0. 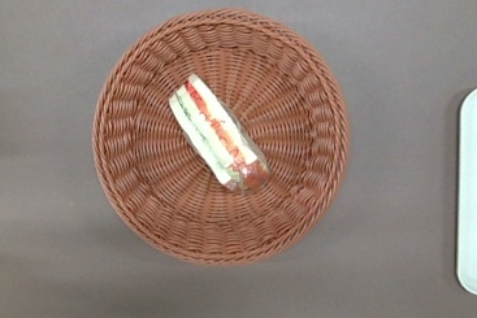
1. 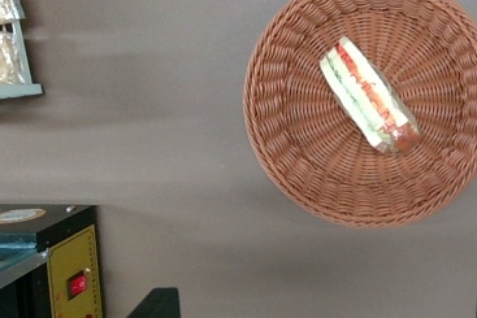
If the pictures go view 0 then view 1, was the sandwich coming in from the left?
yes
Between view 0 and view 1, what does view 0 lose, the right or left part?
left
